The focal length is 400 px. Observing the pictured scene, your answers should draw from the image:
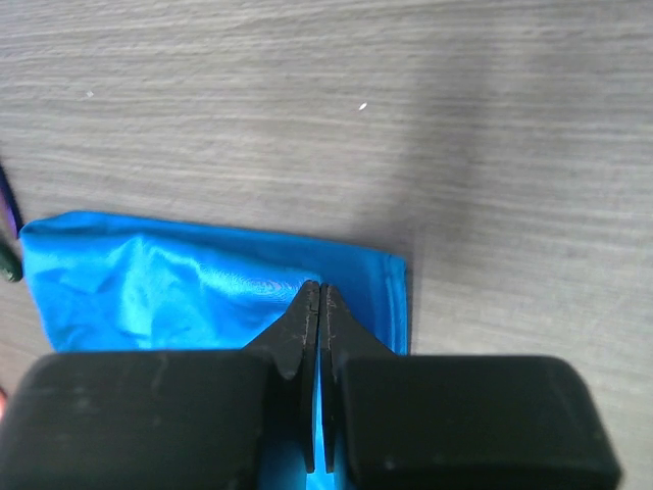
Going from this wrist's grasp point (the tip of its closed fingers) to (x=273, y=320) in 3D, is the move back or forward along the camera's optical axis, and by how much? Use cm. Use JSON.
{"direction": "forward", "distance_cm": 4.6}

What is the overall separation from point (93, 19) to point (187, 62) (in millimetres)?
60

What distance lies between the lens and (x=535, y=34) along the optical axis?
0.411 feet

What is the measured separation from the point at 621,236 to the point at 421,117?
7.9cm

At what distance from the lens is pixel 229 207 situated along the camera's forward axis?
0.198 m

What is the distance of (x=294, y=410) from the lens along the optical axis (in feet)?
0.168

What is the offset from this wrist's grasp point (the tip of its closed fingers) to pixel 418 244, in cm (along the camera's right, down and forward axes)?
(4.0, -1.8, 1.4)

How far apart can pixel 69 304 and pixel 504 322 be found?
27.0cm

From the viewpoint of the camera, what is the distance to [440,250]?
0.529ft

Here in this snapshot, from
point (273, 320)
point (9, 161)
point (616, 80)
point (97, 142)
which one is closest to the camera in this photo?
point (616, 80)

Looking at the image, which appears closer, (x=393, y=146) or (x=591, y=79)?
(x=591, y=79)

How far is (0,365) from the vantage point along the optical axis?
36.9cm

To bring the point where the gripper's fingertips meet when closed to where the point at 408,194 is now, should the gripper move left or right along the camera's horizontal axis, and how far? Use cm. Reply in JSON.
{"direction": "right", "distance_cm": 3.5}

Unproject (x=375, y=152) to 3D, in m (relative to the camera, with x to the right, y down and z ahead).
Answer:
(0.019, -0.036, 0.159)

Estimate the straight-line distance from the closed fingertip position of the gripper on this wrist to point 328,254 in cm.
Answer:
3.3

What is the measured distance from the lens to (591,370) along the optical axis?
0.497ft

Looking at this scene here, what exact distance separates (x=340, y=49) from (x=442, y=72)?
0.040m

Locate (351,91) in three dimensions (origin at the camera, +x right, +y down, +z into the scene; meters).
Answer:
(0.009, -0.060, 0.155)

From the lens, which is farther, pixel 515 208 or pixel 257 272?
pixel 257 272

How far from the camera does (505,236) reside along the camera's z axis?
149 millimetres

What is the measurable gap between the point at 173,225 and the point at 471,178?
0.505 feet

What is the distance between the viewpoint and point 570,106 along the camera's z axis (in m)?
0.128

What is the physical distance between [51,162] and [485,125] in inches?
9.80

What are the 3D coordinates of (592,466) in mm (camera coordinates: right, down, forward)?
(20, 17, 30)

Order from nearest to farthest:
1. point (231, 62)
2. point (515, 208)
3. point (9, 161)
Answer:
point (515, 208)
point (231, 62)
point (9, 161)

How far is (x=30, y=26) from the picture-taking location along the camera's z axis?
21.4cm

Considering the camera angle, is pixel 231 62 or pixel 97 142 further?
pixel 97 142
